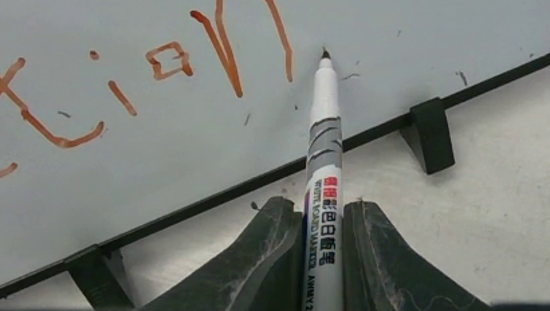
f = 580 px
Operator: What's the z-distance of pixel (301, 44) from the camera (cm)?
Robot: 20.5
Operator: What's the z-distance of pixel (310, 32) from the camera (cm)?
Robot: 20.3
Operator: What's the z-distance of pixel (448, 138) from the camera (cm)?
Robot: 23.1
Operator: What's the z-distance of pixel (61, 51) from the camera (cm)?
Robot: 18.8
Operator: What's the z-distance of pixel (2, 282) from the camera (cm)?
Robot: 23.4
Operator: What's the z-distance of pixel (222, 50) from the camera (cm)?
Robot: 20.0
